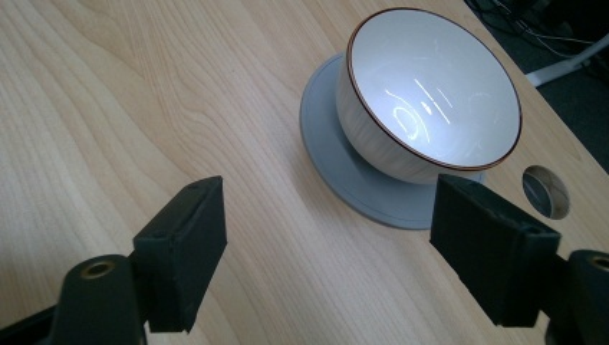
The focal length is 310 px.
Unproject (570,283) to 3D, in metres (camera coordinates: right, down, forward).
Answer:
(0.052, 0.022, 0.061)

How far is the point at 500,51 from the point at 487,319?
274mm

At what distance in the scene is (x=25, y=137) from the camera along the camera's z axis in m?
0.179

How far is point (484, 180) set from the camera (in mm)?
262

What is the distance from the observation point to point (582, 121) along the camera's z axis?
4.934 ft

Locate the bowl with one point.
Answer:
(431,92)

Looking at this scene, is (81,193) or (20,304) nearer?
(20,304)

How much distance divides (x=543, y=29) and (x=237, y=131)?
2182mm

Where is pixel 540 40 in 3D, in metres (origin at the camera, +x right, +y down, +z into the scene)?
(1.238, -0.686, 1.619)

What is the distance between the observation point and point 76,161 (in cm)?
18.1

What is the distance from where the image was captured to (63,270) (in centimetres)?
15.9

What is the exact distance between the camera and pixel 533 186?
28.6 cm

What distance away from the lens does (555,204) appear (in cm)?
28.1

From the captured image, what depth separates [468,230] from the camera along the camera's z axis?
0.267 ft

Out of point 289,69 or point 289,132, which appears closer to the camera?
point 289,132

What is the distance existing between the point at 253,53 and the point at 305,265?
0.164 metres

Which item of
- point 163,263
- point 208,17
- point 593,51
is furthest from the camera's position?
point 593,51

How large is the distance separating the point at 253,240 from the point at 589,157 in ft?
1.133
